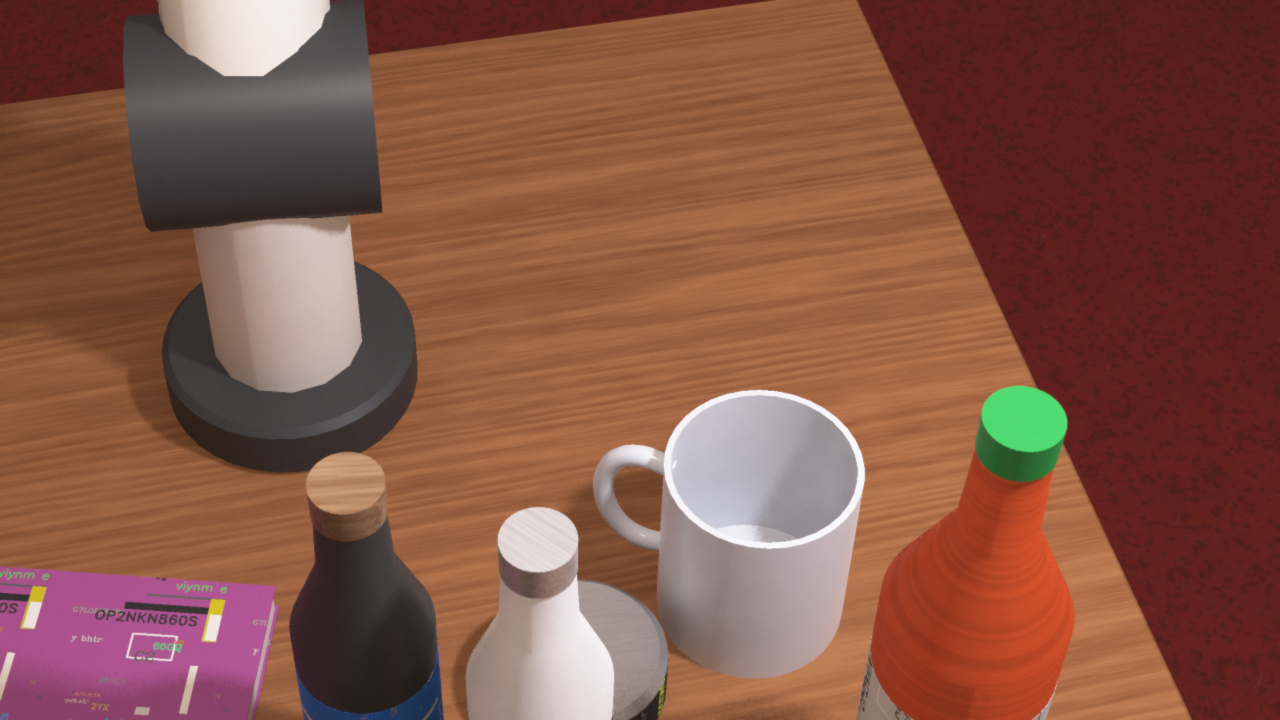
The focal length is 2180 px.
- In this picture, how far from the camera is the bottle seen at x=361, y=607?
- 0.860 metres from the camera.
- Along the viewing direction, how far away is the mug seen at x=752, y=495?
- The camera is 1.084 metres from the mug seen at x=752, y=495.
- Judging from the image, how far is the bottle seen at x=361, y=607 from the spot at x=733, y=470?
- Somewhere around 0.262 metres.
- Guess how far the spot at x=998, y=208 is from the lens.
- Somewhere near 2.212 metres.
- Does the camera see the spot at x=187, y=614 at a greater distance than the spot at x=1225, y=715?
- No
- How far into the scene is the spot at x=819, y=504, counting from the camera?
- About 1.065 metres.
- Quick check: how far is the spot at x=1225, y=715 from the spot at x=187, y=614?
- I'd say 1.068 metres.
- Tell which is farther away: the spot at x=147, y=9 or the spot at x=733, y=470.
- The spot at x=147, y=9 sits farther back.
